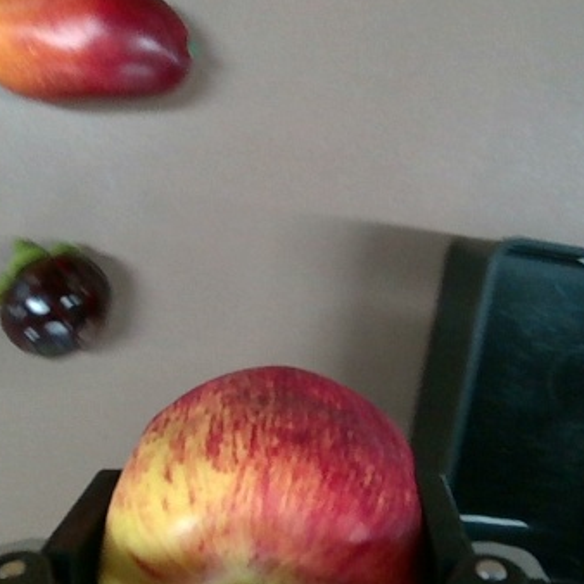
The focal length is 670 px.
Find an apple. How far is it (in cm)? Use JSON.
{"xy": [261, 546], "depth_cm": 11.4}
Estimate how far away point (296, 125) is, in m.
0.40
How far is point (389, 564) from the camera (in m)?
0.12
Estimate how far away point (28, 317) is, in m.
0.35
